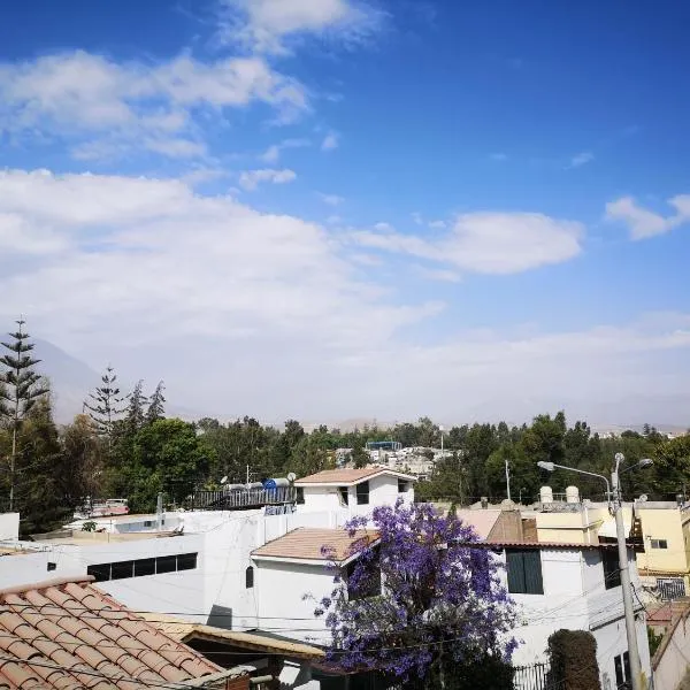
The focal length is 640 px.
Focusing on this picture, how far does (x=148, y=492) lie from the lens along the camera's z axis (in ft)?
159

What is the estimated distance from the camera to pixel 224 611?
75.5 feet

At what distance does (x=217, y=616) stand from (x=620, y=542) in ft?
48.9

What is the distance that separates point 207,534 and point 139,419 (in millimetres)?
50645

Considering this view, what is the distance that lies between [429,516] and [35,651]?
1218 cm

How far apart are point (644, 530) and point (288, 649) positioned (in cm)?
3098

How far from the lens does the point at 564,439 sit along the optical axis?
6831 centimetres

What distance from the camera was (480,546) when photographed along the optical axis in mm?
18141

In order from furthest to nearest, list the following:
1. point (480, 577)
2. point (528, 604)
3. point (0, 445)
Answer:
point (0, 445) → point (528, 604) → point (480, 577)

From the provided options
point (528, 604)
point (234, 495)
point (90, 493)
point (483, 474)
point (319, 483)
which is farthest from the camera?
point (483, 474)

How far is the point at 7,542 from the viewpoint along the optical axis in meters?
21.7

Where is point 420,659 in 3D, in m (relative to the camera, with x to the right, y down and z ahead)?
(1.80, 7.50, 15.33)

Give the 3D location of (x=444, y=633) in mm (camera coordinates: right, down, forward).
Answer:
(2497, 7230, 16125)

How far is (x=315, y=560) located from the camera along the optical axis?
20906mm

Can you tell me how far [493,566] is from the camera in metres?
17.4

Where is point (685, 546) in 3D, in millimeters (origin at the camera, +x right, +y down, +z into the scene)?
(18145, 10740, 34188)

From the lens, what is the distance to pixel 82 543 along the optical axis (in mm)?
23422

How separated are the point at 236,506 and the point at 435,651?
17900mm

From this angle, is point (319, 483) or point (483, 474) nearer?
point (319, 483)

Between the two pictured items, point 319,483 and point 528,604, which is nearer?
point 528,604

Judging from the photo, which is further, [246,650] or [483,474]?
[483,474]

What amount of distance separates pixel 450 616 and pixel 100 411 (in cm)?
5964

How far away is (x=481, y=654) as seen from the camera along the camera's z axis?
1623 cm
